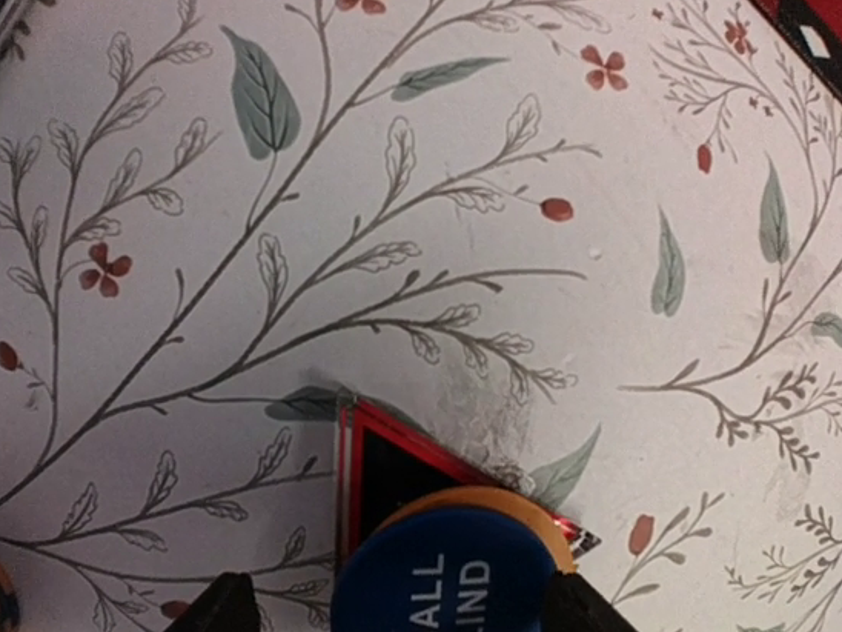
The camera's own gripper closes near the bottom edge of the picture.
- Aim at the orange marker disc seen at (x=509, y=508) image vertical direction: Up
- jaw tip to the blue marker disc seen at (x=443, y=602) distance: 0.009 meters
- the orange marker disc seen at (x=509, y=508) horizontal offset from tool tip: Right 0.021 meters
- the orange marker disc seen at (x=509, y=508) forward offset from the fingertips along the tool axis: 0.011 meters
